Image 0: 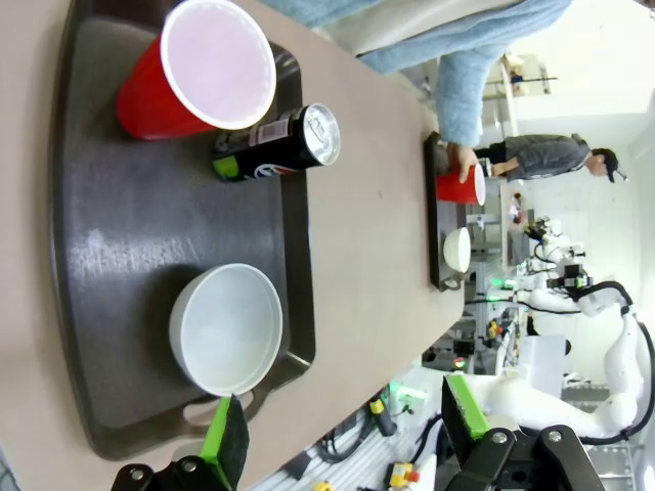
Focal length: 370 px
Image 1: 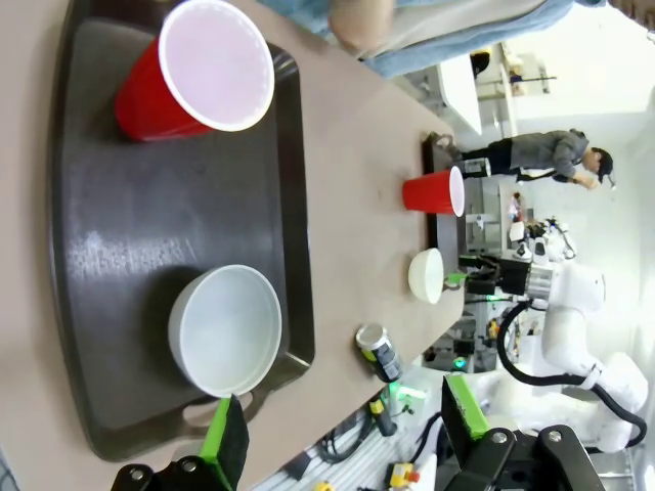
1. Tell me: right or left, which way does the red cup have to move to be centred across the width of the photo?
left
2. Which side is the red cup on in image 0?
right
